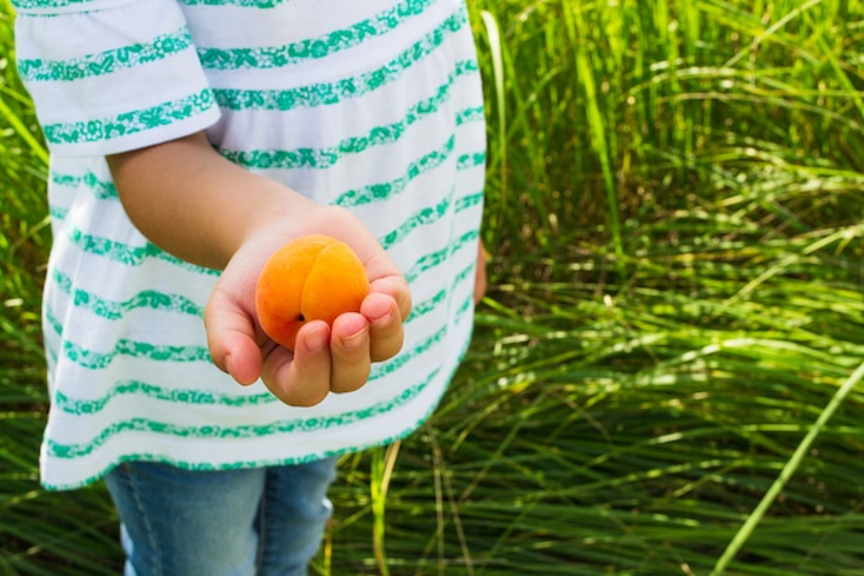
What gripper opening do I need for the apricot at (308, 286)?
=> 4.5 cm
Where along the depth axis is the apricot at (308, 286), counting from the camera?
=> 66.3 cm
